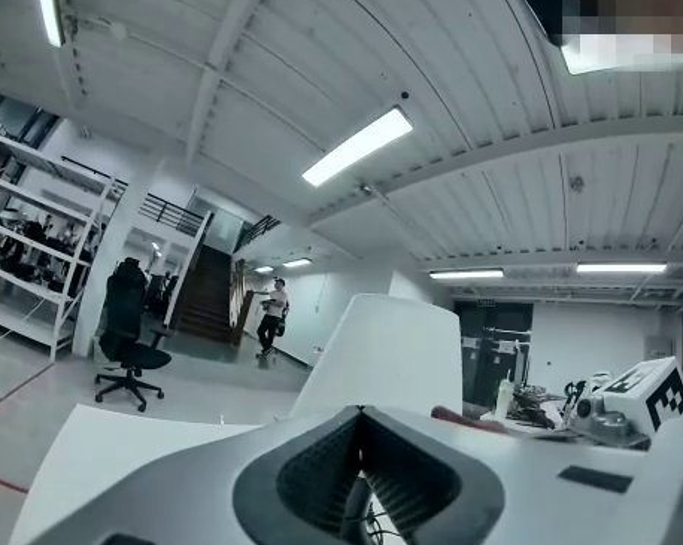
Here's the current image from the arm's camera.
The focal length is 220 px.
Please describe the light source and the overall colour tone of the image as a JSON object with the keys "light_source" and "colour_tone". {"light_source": "bright ceiling light panels", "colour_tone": "cool and muted"}
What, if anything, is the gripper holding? Nothing visible.
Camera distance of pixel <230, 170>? 2.88m.
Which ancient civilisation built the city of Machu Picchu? Machu Picchu was built by the Inca civilisation in the fifteenth century.
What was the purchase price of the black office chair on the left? The price of the black office chair cannot be determined from the photo.
